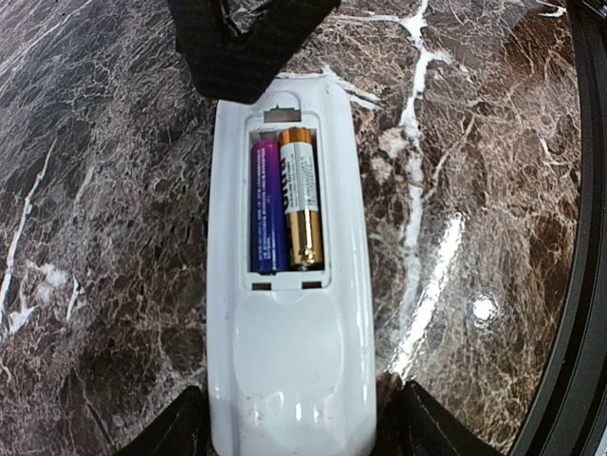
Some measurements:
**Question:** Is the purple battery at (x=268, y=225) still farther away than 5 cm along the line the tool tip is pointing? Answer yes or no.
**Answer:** No.

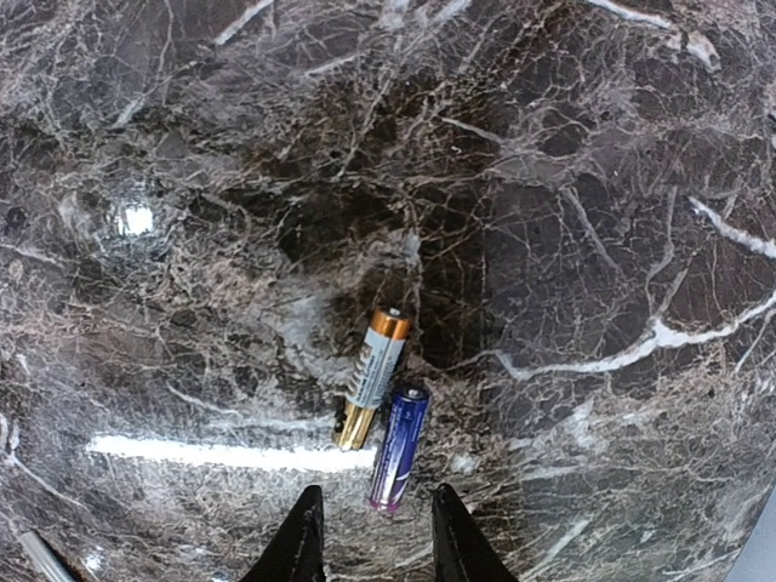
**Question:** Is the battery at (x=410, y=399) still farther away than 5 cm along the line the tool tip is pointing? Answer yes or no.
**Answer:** No.

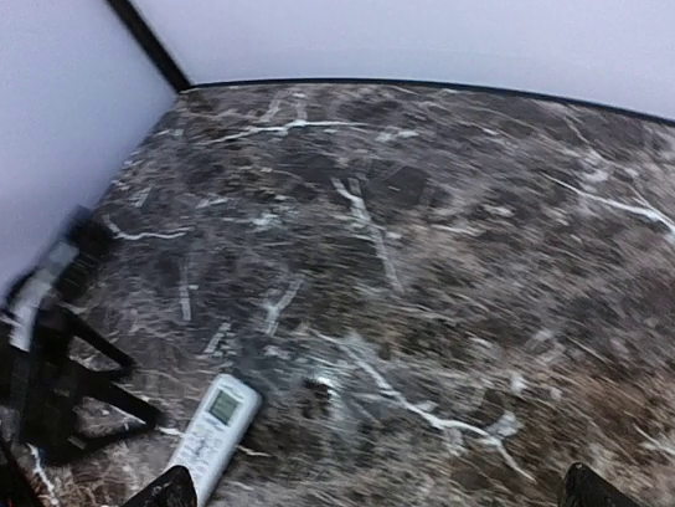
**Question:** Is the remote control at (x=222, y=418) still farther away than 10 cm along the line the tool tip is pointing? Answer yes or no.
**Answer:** Yes.

